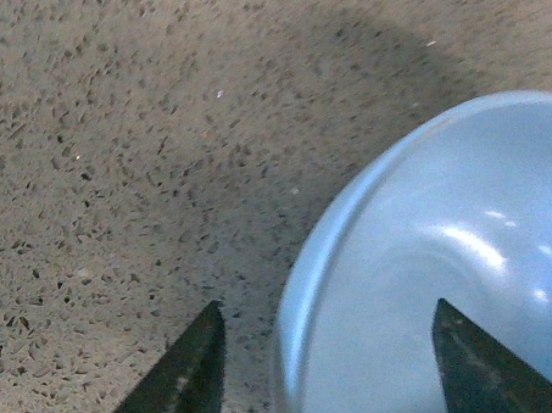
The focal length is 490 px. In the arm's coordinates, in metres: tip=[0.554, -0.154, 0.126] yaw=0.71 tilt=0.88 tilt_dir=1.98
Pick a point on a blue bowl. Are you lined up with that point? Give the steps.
Blue bowl: at (496, 279)
Where the gripper would land if lowered vertically: (246, 331)
Error right in the image ≈ 0.083 m
Error up in the image ≈ 0.018 m
Image right, in the arm's axes = (cos(yaw), sin(yaw)) = (cos(0.71), sin(0.71)) = (0.758, 0.652)
Image up, in the arm's axes = (-sin(yaw), cos(yaw)) = (-0.652, 0.758)
Move = error right × image right + error up × image up = 0.083 × (0.758, 0.652) + 0.018 × (-0.652, 0.758) = (0.051, 0.068) m
Goal = tip + move = (0.554, -0.154) + (0.051, 0.068) = (0.605, -0.086) m
Distance to move = √(0.051² + 0.068²) = 0.085 m
Lined up (within 0.02 m)? 0.085 ≥ 0.02, so no
